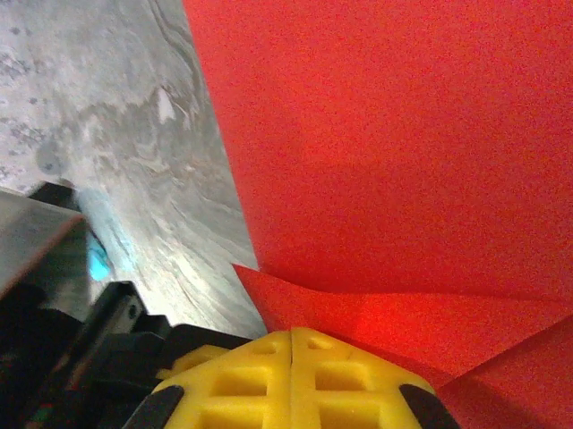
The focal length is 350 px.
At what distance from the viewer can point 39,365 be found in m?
0.088

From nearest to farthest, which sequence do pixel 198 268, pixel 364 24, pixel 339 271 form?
1. pixel 364 24
2. pixel 339 271
3. pixel 198 268

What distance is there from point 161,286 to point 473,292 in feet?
0.758

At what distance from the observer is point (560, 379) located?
0.211ft

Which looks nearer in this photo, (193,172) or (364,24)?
(364,24)

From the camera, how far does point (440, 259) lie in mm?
78

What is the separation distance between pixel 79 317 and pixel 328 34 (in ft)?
0.351

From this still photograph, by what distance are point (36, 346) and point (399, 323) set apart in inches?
3.46

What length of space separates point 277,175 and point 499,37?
0.236 feet

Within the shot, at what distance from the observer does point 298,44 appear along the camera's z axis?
98 millimetres

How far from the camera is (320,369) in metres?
0.071

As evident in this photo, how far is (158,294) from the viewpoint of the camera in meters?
0.270

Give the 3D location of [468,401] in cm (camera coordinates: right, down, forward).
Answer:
(4.1, 4.3, 7.9)

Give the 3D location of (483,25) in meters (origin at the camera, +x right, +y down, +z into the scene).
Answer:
(0.035, -0.034, 0.062)

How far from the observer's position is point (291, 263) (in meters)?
0.122

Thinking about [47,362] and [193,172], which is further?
[193,172]

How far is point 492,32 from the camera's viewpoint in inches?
2.43
